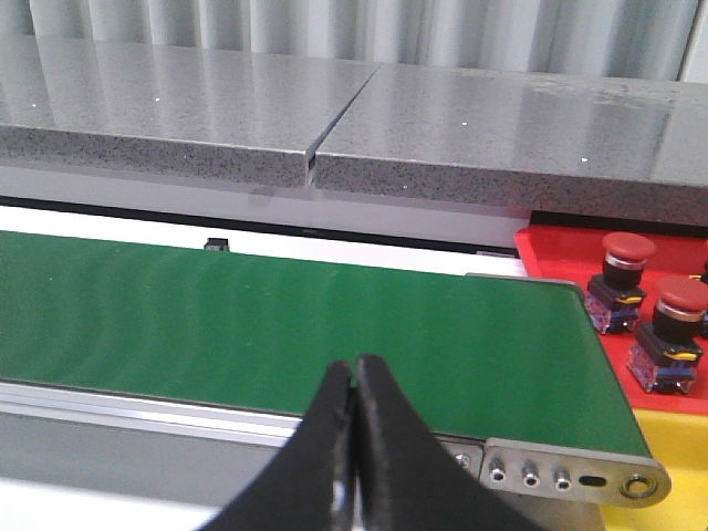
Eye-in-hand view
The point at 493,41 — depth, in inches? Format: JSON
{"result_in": 40.7}

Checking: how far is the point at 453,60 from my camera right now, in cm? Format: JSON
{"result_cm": 103.9}

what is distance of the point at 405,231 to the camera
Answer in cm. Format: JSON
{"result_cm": 57.0}

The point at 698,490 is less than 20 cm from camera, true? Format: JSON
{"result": false}

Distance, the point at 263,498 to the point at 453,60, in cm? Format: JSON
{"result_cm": 106.9}

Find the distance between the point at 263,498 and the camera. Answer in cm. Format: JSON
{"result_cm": 6.8}

